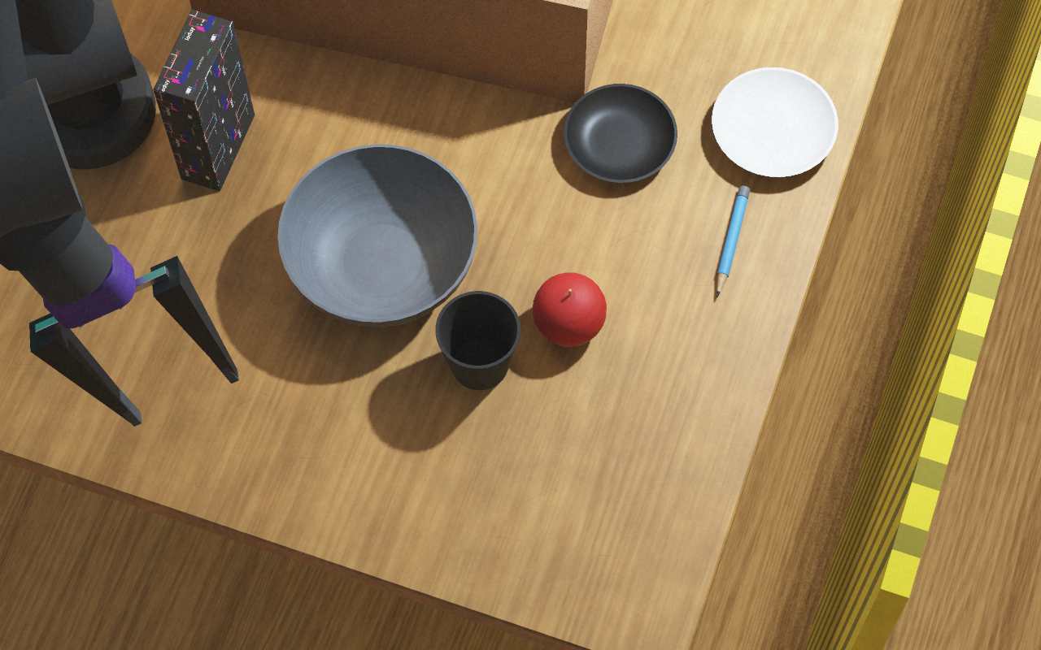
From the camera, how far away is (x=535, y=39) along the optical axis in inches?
79.90

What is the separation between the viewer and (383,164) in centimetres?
204.5

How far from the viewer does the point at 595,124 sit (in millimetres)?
2101

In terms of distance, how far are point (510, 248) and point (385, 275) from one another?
122 mm

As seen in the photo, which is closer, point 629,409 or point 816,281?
point 629,409

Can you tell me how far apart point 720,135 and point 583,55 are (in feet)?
0.517

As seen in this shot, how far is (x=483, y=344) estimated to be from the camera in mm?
2005

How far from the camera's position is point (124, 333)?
6.616ft

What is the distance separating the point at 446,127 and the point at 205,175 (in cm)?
23.9

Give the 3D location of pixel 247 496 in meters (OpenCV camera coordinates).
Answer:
(-0.246, 0.154, 1.949)

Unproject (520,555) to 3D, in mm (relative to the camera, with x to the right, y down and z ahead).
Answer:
(0, 205, 1924)

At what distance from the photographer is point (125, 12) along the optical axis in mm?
2163

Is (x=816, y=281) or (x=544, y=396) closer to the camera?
(x=544, y=396)

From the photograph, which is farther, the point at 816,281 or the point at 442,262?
the point at 816,281

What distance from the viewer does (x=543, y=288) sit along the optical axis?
197.5cm

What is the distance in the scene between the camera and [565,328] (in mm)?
1960

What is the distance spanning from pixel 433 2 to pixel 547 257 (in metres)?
0.263
